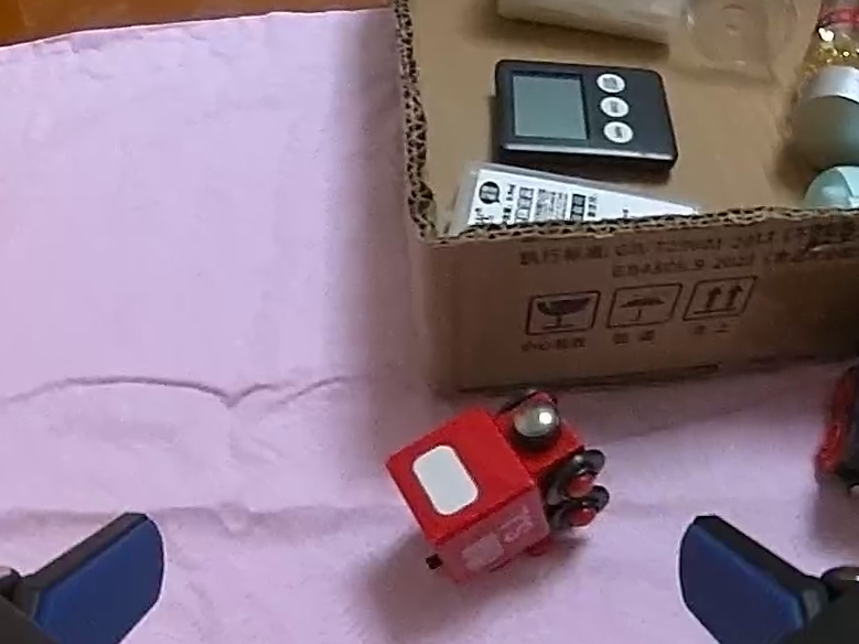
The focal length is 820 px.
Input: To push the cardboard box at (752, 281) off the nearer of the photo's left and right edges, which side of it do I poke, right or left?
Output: Left.
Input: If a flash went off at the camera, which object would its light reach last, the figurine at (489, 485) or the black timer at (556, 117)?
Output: The black timer.
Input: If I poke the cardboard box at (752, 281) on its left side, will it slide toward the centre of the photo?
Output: No.
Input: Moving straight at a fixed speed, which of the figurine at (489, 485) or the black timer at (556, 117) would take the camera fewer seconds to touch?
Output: The figurine.
